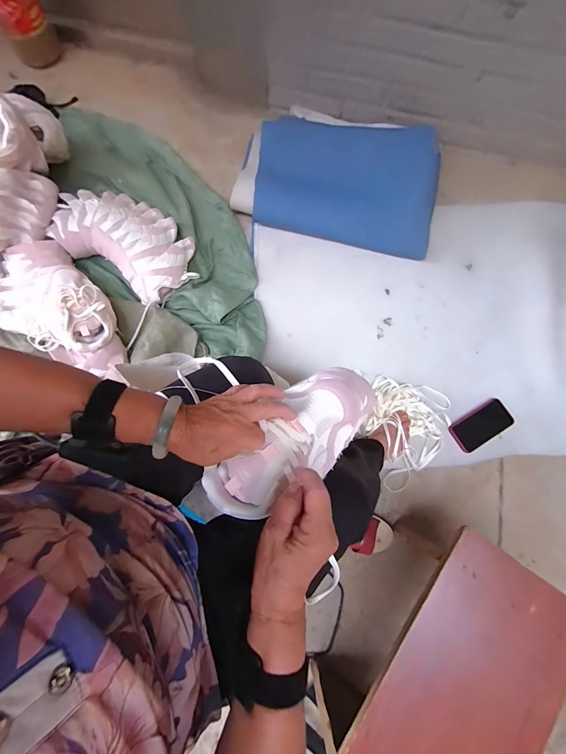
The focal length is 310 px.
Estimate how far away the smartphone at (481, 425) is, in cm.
81.2
